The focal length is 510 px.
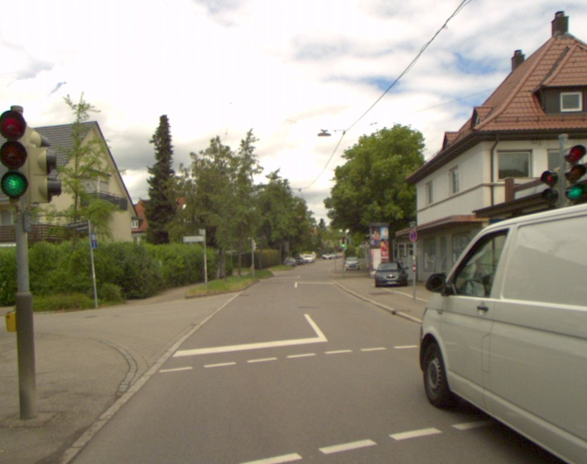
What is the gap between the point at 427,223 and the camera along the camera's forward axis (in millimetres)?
31012

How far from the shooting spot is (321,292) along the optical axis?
30508 mm

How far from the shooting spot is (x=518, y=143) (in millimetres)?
21785

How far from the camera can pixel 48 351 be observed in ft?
32.9

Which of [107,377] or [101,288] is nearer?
[107,377]

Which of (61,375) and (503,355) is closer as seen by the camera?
(503,355)

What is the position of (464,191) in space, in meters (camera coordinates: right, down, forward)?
(7.74, -1.79, 24.58)

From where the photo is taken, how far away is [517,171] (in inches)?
1077

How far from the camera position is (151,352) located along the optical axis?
9.55 metres

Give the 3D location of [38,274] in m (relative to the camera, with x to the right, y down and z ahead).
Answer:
(-11.03, 1.83, 21.18)

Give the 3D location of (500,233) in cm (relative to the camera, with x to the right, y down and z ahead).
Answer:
(752, 14, 1966)

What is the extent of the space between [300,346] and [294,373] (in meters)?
2.59

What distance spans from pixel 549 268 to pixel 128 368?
6.66 m

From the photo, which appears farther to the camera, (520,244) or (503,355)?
(520,244)

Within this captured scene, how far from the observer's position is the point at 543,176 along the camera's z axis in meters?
22.2

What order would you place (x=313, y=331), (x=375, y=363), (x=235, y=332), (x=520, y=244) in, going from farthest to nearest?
(x=520, y=244), (x=313, y=331), (x=235, y=332), (x=375, y=363)

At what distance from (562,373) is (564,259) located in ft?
2.53

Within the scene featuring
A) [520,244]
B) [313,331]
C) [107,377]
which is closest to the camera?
[107,377]

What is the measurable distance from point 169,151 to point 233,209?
24465 millimetres

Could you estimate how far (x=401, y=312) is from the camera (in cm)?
1844

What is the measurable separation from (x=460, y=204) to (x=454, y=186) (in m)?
1.75

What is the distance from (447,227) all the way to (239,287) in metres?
11.1

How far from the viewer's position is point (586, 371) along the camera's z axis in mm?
2971
